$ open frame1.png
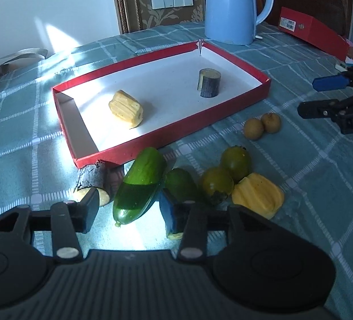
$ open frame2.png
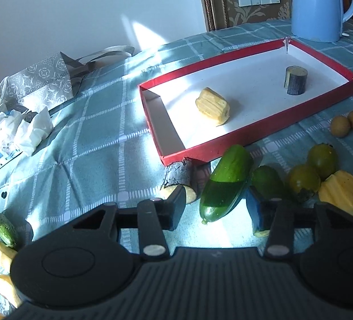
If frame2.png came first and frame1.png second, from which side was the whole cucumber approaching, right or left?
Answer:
right
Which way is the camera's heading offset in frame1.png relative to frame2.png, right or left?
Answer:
right
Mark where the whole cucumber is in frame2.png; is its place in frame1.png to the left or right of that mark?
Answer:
left
